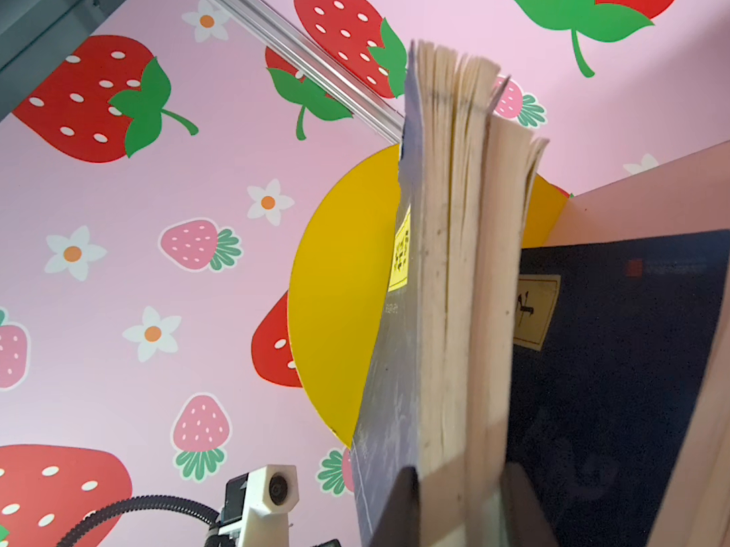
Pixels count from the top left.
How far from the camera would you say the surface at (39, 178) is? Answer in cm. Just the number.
65.9
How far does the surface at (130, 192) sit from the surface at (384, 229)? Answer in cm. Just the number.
51.0
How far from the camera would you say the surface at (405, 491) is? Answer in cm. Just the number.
8.9
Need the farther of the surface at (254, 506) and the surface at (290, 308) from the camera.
surface at (254, 506)
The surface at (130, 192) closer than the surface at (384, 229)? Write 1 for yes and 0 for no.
0
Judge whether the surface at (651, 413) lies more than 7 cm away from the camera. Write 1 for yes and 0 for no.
1
